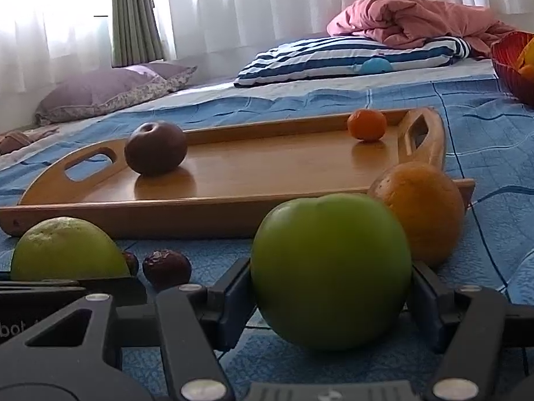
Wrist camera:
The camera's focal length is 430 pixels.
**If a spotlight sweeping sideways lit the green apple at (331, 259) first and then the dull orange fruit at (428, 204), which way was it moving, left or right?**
right

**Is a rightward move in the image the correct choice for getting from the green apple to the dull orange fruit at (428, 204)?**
yes

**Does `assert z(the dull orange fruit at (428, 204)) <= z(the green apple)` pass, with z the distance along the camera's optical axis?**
no

